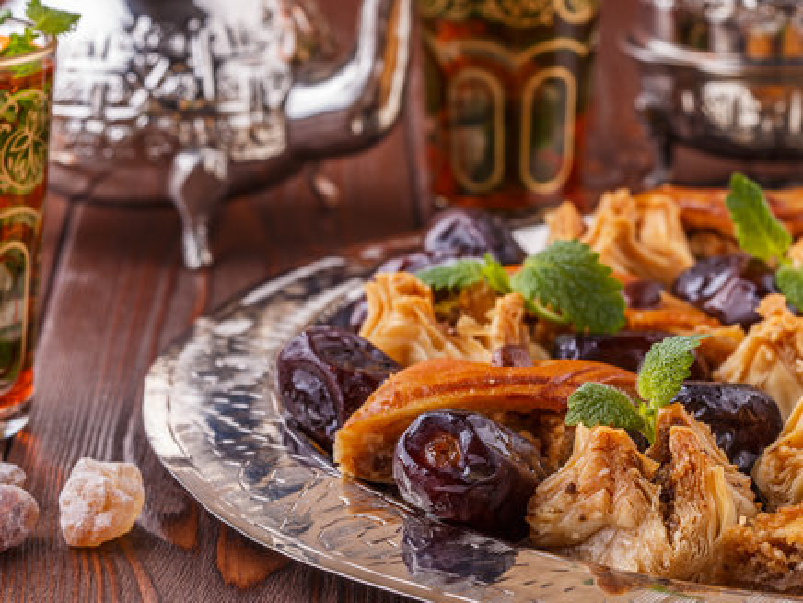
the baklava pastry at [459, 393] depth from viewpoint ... 58.4cm
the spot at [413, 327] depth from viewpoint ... 64.0cm
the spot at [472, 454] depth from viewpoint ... 55.8cm
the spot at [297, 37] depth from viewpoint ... 82.4cm
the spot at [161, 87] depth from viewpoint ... 78.9cm
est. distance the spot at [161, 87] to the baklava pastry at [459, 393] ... 24.2cm
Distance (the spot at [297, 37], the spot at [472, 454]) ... 29.8cm
